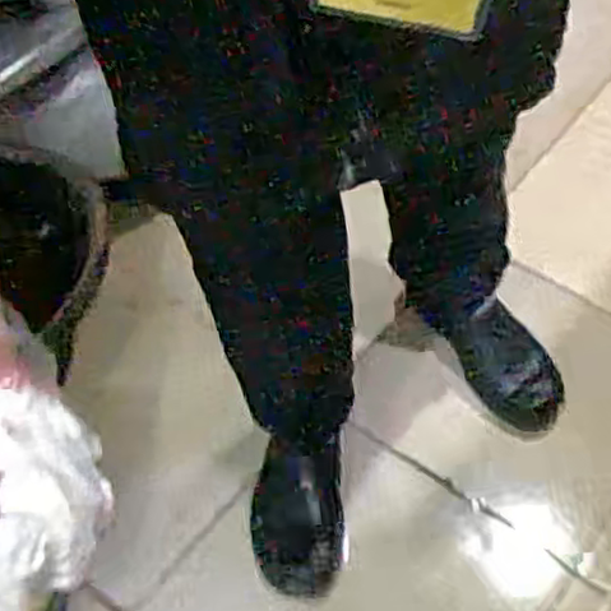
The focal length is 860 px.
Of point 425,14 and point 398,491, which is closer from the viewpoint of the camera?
point 425,14

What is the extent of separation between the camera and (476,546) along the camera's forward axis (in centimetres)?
113.3

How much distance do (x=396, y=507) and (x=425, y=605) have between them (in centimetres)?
13.0

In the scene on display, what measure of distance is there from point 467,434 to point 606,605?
26.8 centimetres

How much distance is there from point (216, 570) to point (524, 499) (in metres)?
0.420

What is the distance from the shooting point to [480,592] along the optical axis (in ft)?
3.613

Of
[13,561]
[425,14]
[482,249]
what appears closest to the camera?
[13,561]

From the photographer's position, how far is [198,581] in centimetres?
114.2

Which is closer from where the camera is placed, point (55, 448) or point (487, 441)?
point (55, 448)

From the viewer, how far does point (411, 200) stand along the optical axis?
104.9 cm

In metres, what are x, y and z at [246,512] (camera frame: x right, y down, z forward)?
(-0.081, 0.285, 1.193)

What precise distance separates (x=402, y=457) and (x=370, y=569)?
0.158 m

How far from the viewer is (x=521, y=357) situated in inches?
48.85

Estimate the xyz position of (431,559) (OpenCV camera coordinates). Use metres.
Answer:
(0.162, 0.326, 1.127)

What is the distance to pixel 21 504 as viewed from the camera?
1.060ft

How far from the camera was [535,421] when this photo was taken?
1.208m

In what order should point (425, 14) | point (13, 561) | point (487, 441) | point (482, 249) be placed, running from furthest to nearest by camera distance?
point (487, 441)
point (482, 249)
point (425, 14)
point (13, 561)

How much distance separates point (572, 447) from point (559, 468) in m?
0.039

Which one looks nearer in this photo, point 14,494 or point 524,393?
point 14,494

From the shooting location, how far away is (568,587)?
1.097m

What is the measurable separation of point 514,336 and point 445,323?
0.099 metres

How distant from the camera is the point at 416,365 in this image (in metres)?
1.246

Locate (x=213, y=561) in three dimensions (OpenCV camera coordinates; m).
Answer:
(-0.123, 0.341, 1.153)
